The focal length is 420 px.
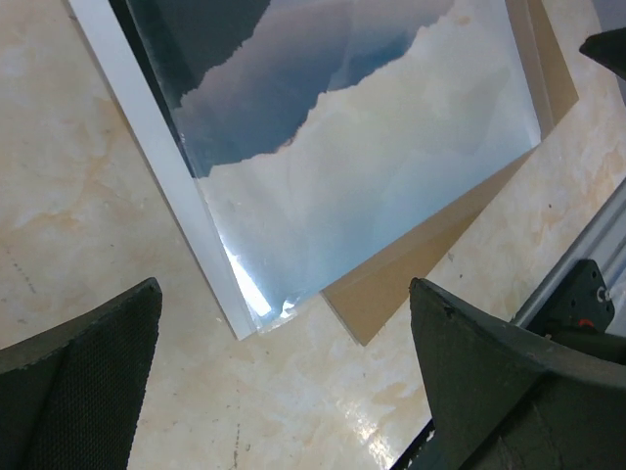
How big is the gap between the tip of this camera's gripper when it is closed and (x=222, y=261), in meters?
0.084

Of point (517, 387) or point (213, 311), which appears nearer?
point (517, 387)

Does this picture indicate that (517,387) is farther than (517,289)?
No

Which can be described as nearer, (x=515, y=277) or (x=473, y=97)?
(x=473, y=97)

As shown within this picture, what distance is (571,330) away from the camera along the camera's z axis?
0.344 m

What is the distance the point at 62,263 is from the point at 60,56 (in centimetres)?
9.4

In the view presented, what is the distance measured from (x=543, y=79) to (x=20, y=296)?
40.2 cm

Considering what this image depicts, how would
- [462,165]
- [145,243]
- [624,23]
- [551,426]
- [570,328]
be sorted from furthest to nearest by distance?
1. [624,23]
2. [570,328]
3. [462,165]
4. [145,243]
5. [551,426]

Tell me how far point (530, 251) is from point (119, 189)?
32.3cm

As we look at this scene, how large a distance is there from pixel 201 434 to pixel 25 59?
0.199 meters

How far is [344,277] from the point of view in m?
0.264

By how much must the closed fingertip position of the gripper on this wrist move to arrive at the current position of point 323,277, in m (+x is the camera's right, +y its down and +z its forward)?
(0.015, 0.006, 0.107)

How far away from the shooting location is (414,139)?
291mm

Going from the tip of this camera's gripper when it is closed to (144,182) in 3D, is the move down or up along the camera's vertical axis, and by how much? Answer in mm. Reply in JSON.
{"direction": "up", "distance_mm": 45}

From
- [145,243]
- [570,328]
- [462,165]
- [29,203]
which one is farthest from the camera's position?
[570,328]

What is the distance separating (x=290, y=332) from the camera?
0.247 metres

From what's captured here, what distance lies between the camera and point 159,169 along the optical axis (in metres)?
0.204

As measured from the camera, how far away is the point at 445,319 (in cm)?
11.7

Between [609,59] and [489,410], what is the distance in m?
0.323

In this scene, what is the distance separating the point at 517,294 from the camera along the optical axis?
0.356 meters

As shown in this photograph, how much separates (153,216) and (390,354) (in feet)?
0.586

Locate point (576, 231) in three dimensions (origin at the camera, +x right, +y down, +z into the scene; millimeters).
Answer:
(240, -3, 399)

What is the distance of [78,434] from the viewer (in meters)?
0.086

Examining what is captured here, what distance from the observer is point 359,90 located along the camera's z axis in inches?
10.44

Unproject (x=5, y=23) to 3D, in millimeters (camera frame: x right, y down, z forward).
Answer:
(-131, -91, 170)

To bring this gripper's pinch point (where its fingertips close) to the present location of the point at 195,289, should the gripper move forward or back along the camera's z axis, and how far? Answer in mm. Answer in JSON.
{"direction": "forward", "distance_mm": 68}

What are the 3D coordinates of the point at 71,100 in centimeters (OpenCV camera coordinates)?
(-11.0, -6.1, 18.4)
